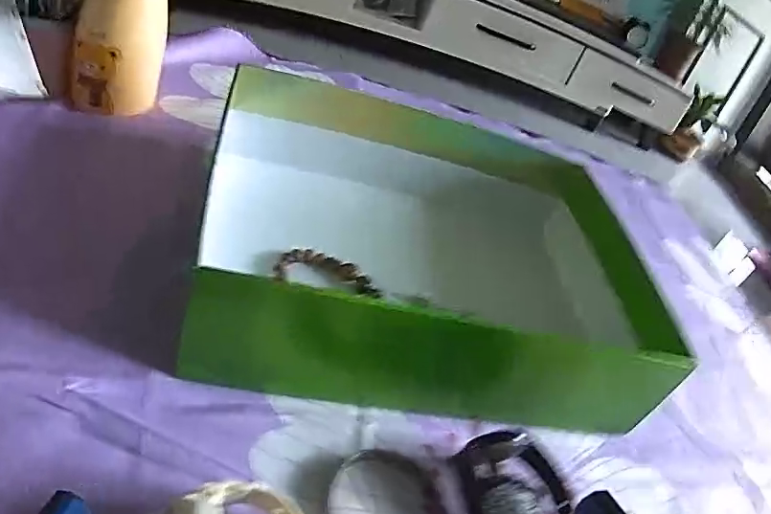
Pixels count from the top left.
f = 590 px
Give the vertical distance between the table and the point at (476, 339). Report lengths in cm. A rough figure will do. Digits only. 6
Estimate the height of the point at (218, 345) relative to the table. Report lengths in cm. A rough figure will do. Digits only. 3
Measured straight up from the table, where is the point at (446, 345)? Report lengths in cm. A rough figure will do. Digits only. 6
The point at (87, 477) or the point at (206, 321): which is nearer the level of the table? point at (87, 477)
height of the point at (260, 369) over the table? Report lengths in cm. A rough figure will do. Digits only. 2
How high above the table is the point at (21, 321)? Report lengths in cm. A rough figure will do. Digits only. 0
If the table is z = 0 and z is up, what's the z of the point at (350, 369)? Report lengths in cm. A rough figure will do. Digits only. 3
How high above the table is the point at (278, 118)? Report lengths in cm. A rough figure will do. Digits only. 4
